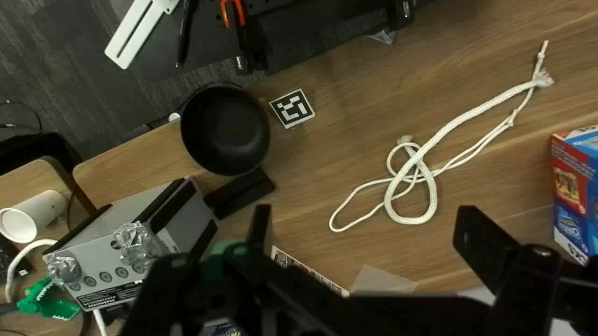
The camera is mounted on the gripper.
Could you estimate how far the black bowl at (227, 130) is from the camera? -> roughly 0.700 m
What's the 3D distance the black bowl at (227, 130) to the marker block at (293, 108)? -> roughly 0.149 m
Depth estimate for the box at (572, 186), please. -> roughly 0.600 m
Tell me how far into the scene the marker block at (293, 108) sits, measured from the camera. -> roughly 0.651 m
Compute the norm of the vector from the box at (572, 186) to the spot at pixel (498, 295). -> roughly 0.665 m
how about the spot at pixel (367, 133), is it farther than 2 m from the camera -> no
distance from the spot at pixel (147, 171) to the spot at pixel (352, 52)? -> roughly 0.510 m
Taking the spot at pixel (352, 52) as the reference, how far behind it is the spot at pixel (147, 171) in depth? -> roughly 0.156 m
